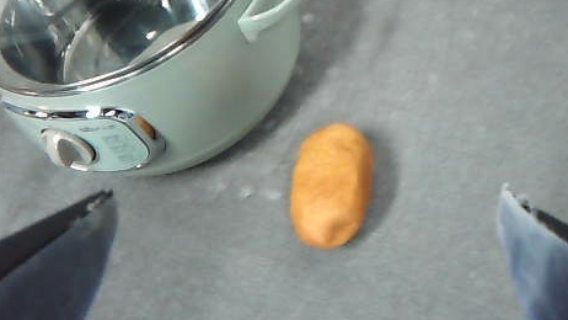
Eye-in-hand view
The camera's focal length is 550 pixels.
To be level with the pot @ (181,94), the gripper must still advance 24.3 centimetres.
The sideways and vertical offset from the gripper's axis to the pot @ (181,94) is 9.5 centimetres left and 6.4 centimetres down.
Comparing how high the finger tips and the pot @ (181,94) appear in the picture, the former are lower.
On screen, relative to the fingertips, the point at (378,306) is lower.
